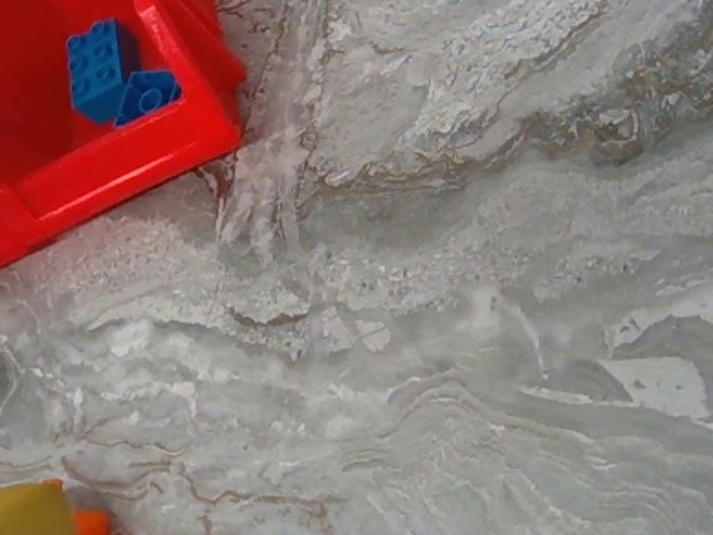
Operator: Range to point column 312, row 6 (centimetres)? A rough figure will do. Number only.
Robot: 36
Operator: Range to point column 336, row 145 (centimetres)? A rough figure will do. Number only.
Robot: 33
Operator: Range to point column 578, row 528 (centimetres)? A rough figure will do. Number only.
Robot: 23
Operator: Range to point column 482, row 37 (centimetres)? A rough figure will do. Number only.
Robot: 31
Operator: Range to point column 270, row 349 (centimetres)? A rough figure will do. Number only.
Robot: 31
Operator: Range to point column 526, row 59 (centimetres)? A rough figure will do. Number only.
Robot: 30
Operator: Give the 3D distance separating point column 270, row 349 and point column 578, row 528. Answer in centimetres. A rough figure will do. Number only.
Robot: 14
